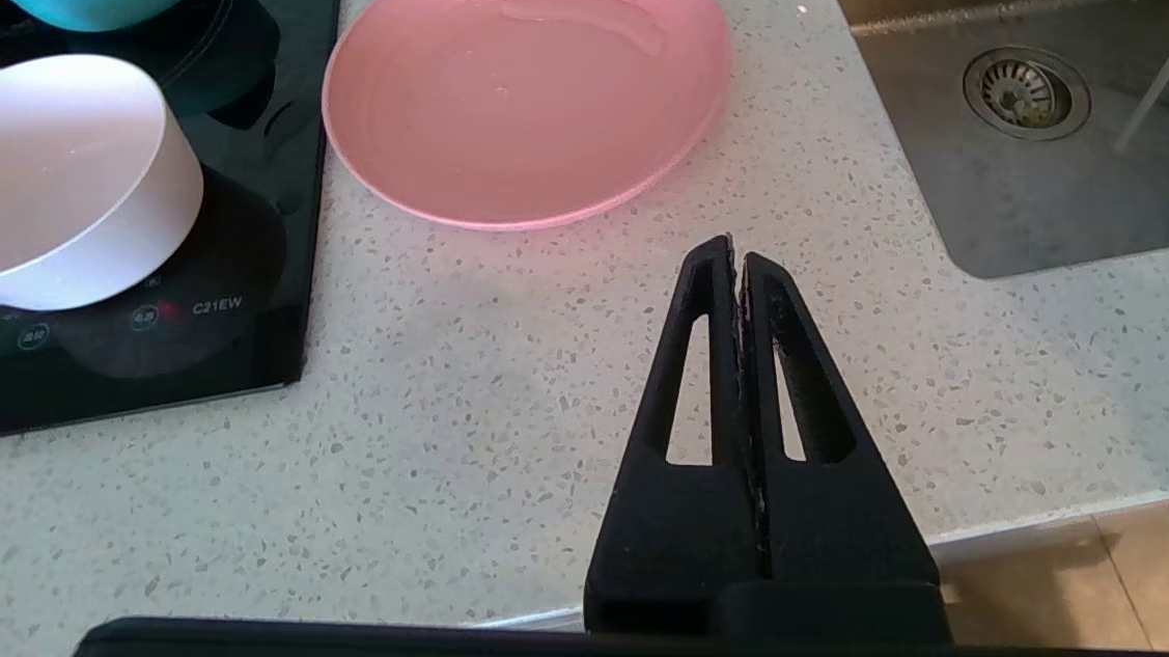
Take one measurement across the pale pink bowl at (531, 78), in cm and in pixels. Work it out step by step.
Physical span ~ 19.8 cm
Opposite edges: (327, 130), (727, 30)
Span in pixels = sqrt((727 - 327)**2 + (130 - 30)**2) = 412 px
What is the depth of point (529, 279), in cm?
29.3
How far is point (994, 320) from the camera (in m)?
0.28
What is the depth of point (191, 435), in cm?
27.1
